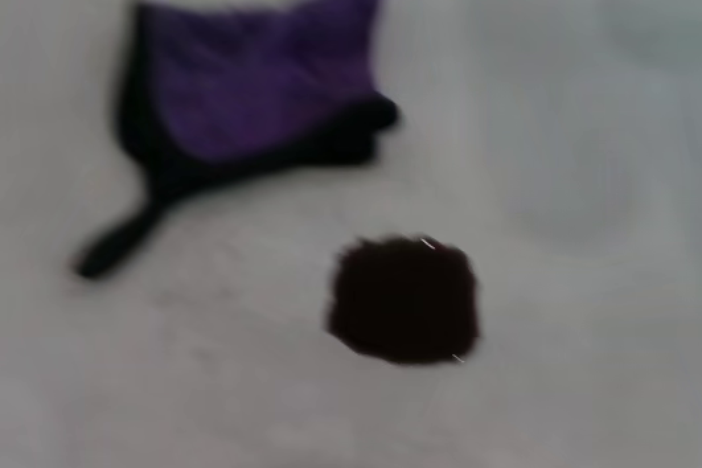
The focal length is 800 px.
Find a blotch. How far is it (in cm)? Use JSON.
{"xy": [403, 300], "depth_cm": 34.1}
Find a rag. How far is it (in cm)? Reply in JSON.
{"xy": [251, 87], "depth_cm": 37.9}
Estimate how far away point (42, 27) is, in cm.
37.9
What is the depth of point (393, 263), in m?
0.347
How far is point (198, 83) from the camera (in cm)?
37.6
